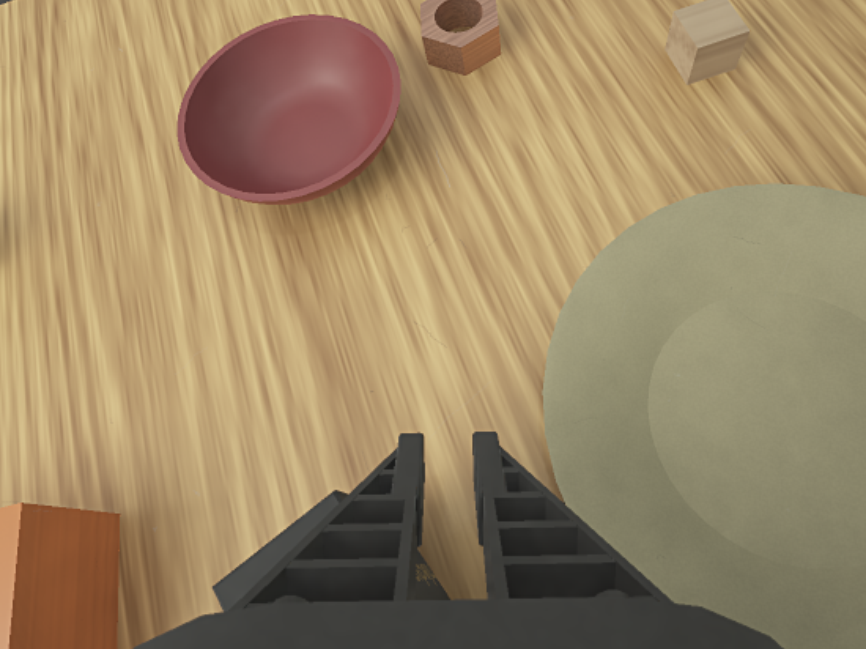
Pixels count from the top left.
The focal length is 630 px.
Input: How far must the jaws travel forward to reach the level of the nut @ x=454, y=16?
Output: about 17.1 cm
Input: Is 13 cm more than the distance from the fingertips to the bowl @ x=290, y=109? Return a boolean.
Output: false
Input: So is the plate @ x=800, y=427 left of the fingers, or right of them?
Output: right
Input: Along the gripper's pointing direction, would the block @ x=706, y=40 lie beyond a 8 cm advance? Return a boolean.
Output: true
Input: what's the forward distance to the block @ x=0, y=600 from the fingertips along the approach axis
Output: about 1.3 cm
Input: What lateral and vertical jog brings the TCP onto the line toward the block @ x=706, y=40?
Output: 9.7 cm right, then 9.8 cm up
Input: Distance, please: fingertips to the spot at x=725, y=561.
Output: about 9.4 cm
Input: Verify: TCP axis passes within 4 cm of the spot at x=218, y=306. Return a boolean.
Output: false
